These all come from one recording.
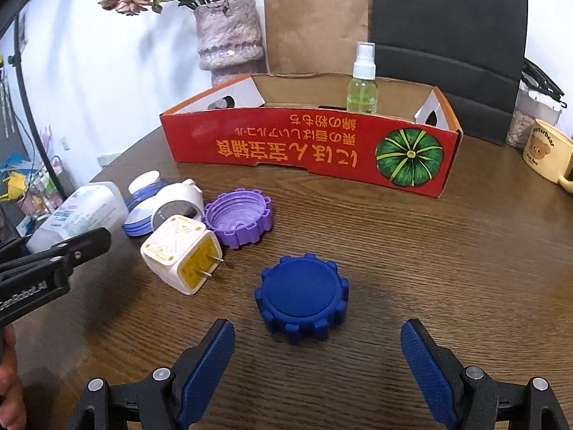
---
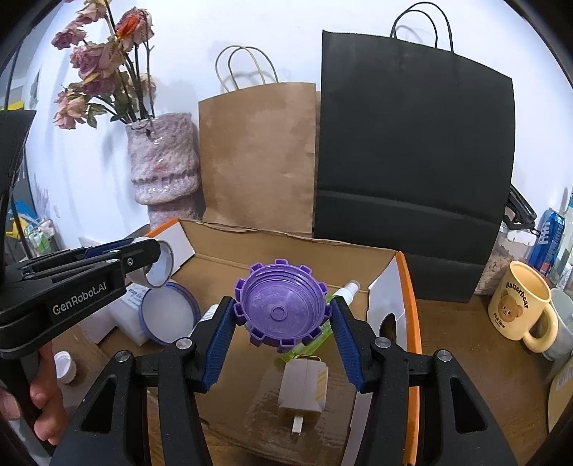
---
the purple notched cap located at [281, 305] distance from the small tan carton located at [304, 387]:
7.0 centimeters
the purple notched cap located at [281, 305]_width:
5.0 centimeters
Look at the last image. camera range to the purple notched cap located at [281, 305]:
11.6 centimeters
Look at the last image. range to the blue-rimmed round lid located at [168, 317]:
19.1 centimeters
